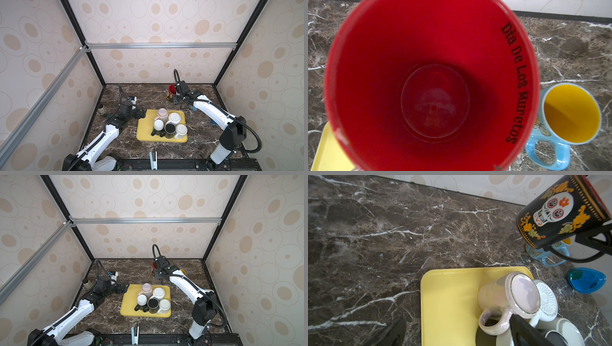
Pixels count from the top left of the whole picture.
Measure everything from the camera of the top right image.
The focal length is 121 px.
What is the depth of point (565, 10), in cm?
35.0
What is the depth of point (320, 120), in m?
0.303
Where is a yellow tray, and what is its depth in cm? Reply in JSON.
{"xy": [322, 162], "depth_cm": 28.1}
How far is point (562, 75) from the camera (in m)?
0.308
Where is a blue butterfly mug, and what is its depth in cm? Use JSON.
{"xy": [570, 114], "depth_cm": 21.0}
